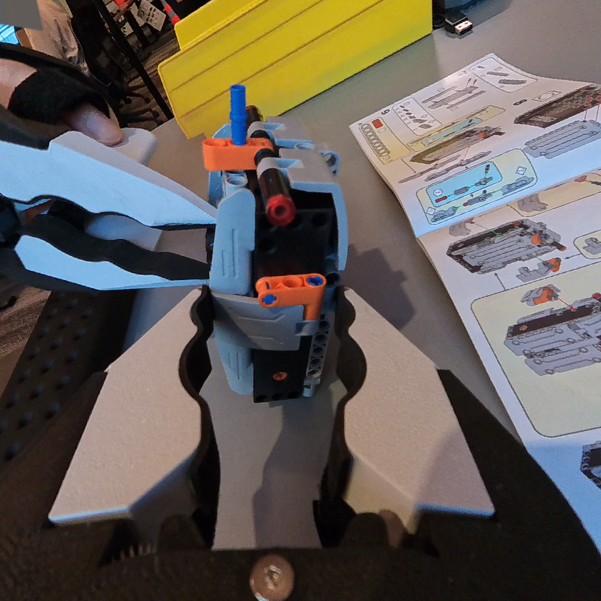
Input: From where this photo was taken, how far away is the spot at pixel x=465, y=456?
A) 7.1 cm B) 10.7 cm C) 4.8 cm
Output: A) 7.1 cm
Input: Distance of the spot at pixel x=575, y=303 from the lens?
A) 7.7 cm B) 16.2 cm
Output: B) 16.2 cm
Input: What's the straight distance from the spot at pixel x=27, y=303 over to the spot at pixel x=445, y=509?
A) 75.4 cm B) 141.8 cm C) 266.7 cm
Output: C) 266.7 cm
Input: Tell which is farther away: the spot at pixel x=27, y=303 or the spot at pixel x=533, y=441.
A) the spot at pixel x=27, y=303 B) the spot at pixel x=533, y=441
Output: A) the spot at pixel x=27, y=303
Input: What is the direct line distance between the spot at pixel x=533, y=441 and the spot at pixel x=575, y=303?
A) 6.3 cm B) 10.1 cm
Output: A) 6.3 cm
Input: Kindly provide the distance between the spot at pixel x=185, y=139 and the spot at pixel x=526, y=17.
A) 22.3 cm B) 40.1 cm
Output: B) 40.1 cm
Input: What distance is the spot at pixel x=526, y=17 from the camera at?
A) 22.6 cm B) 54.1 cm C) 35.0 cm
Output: C) 35.0 cm
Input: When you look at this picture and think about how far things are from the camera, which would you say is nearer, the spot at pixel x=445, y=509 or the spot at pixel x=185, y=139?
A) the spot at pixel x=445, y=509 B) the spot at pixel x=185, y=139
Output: A) the spot at pixel x=445, y=509
